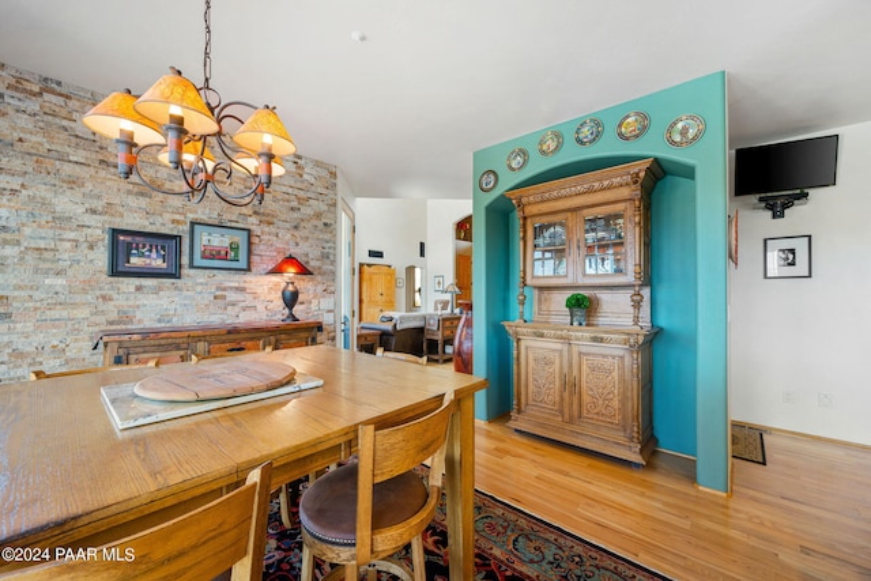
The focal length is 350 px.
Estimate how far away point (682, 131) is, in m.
2.377
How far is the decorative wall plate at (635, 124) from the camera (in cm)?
259.8
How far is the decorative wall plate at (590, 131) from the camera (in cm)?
279.9
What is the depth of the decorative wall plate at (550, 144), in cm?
301.6
